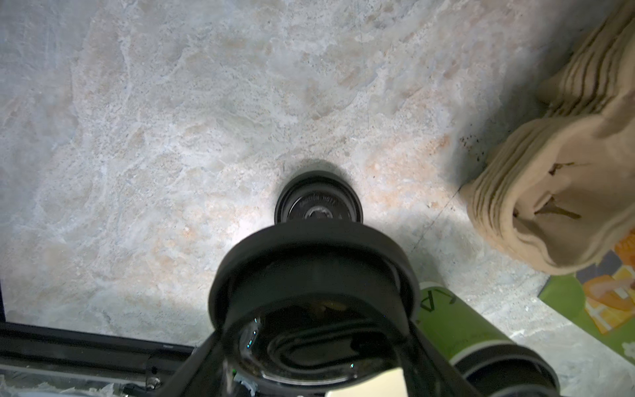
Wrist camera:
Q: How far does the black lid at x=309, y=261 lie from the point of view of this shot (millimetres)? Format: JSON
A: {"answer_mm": 72}
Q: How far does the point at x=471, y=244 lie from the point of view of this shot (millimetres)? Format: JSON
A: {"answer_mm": 257}
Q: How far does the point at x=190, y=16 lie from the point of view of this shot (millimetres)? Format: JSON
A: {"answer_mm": 194}
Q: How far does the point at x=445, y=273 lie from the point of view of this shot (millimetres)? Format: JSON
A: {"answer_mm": 265}
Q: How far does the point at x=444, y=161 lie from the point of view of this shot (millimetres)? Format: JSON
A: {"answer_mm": 233}
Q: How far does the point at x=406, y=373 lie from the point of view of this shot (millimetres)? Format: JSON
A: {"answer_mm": 74}
